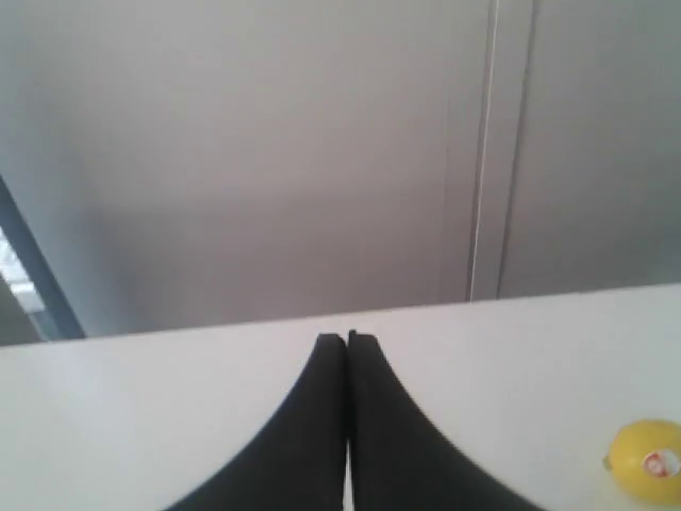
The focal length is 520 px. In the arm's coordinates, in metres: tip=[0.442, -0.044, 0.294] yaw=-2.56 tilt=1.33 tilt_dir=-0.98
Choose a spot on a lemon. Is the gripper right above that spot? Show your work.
Lemon: pixel (644, 457)
Going straight down, the gripper lands: below the image
Offset right in the image ≈ 0.186 m
Offset up in the image ≈ 0.118 m
Image right, in the arm's axes = (cos(yaw), sin(yaw)) = (cos(-2.56), sin(-2.56)) = (-0.836, -0.549)
Image up, in the arm's axes = (-sin(yaw), cos(yaw)) = (0.549, -0.836)
Move = offset right × image right + offset up × image up = 0.186 × (-0.836, -0.549) + 0.118 × (0.549, -0.836) = (-0.091, -0.201) m
Target = tip + move = (0.442, -0.044) + (-0.091, -0.201) = (0.351, -0.245) m
Length of the move = √((-0.091)² + (-0.201)²) = 0.221 m
Lined up (within 0.02 m)? 0.221 ≥ 0.02, so no
